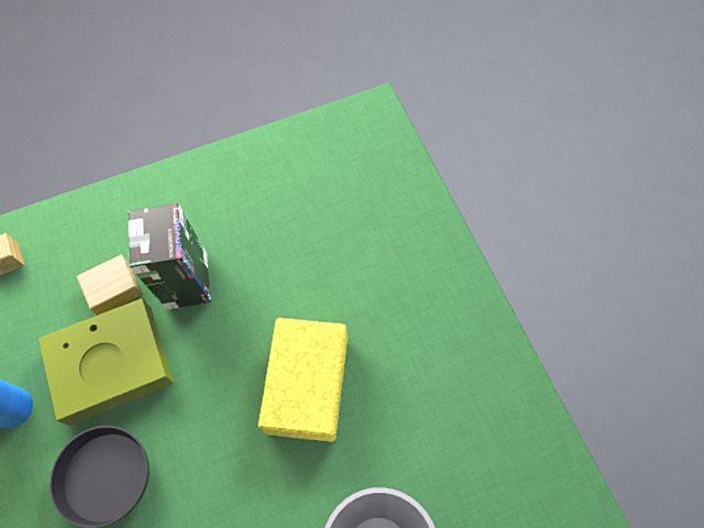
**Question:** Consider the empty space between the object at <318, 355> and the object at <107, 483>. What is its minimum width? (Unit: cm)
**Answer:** 9 cm

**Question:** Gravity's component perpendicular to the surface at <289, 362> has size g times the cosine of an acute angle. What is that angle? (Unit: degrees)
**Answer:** 0°

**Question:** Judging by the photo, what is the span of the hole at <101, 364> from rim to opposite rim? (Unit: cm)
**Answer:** 4 cm

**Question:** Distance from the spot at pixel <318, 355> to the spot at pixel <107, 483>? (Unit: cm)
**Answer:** 20 cm

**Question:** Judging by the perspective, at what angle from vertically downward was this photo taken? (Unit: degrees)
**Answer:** 24°

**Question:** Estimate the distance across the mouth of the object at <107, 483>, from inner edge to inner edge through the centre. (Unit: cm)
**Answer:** 7 cm

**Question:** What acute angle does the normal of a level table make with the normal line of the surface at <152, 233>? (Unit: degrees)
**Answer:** 0°

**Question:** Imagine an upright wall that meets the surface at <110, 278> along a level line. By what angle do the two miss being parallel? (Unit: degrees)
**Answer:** 90°

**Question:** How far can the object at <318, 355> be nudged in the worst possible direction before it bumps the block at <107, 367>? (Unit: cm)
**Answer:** 9 cm

